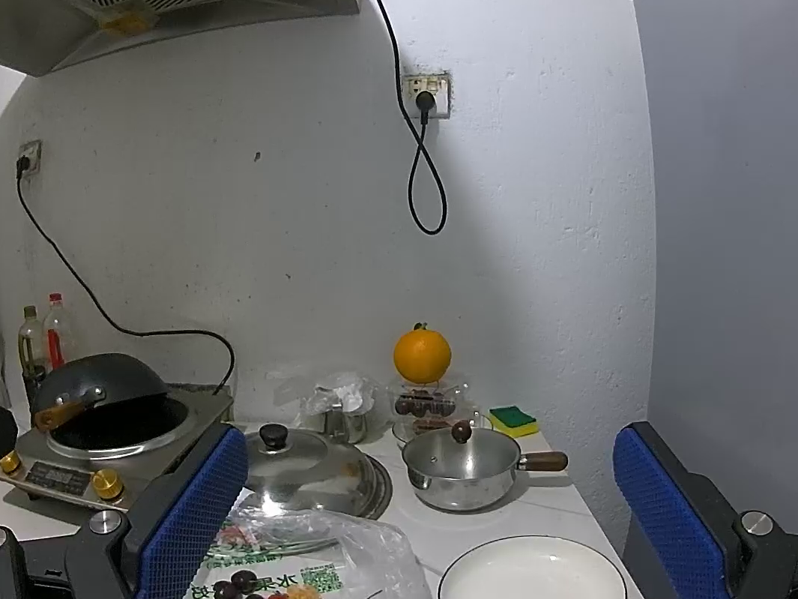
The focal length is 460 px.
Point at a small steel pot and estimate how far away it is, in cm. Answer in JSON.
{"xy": [446, 480], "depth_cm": 56.0}
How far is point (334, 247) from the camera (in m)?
0.864
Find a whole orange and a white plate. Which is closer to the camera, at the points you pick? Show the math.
Whole orange: pixel (422, 351), depth ≈ 73.0 cm
White plate: pixel (521, 598), depth ≈ 39.0 cm
Compare the depths: 39.0 < 73.0
Closer: white plate
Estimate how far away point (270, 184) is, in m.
0.847
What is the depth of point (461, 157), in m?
0.853
